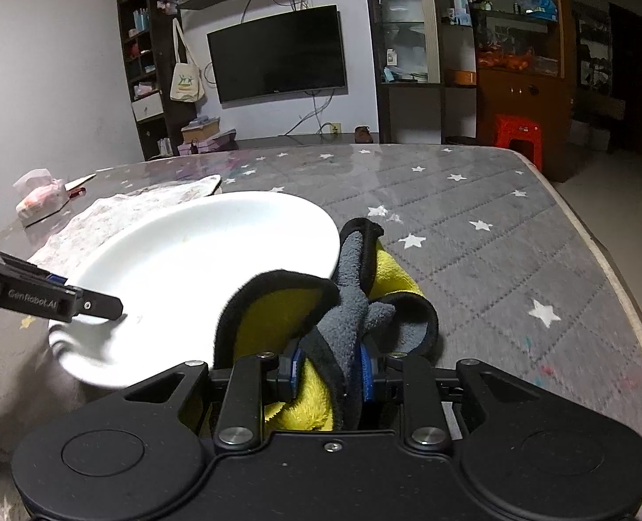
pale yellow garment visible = No
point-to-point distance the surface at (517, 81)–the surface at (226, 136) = 2.22 m
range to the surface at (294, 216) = 0.27 m
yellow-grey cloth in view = Yes
